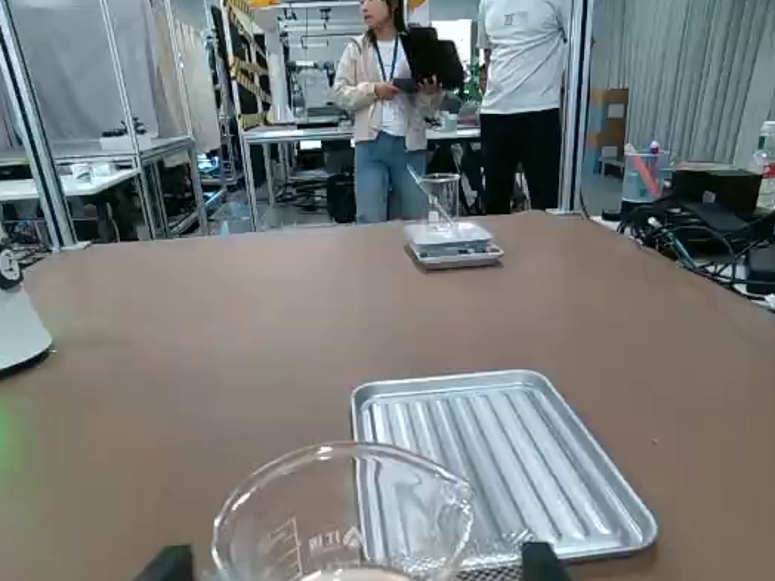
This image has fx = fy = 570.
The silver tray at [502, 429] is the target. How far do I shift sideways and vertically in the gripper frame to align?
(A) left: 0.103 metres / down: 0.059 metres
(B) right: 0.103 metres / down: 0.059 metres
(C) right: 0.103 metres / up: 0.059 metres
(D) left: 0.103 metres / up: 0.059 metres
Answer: B
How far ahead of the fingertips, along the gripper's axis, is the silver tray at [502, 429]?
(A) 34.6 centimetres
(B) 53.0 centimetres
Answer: A
